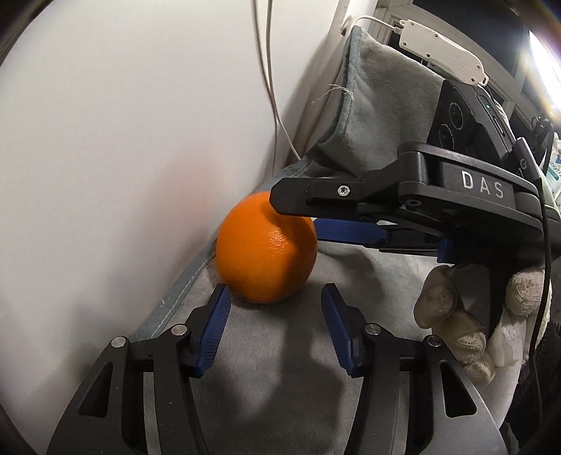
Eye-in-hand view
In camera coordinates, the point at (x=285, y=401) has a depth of 9.5 cm.
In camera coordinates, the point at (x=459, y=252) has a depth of 7.4 cm.
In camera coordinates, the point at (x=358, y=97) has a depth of 18.1 cm.
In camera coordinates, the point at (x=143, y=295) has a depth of 10.6 cm.
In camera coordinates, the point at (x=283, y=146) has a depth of 23.0 cm.
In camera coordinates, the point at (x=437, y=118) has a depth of 8.2 cm.
